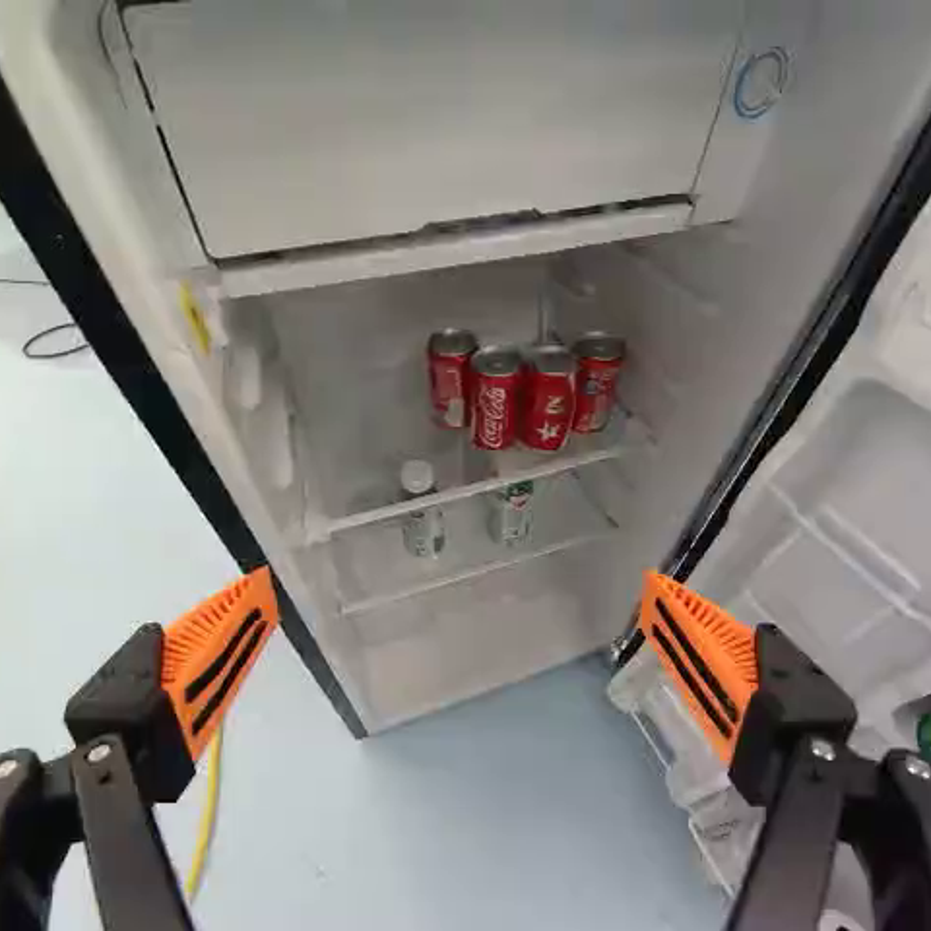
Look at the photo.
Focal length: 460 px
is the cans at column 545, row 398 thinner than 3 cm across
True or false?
False
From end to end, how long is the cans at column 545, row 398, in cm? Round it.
It comes to about 11 cm.
